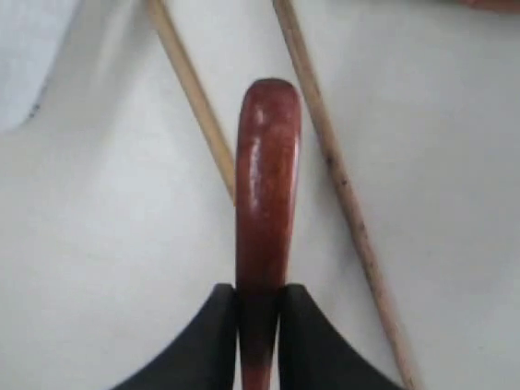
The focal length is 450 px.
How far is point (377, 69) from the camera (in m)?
0.17
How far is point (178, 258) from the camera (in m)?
0.19
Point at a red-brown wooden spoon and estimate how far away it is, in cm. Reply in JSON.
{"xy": [269, 129], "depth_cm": 8.8}
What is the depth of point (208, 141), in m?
0.18
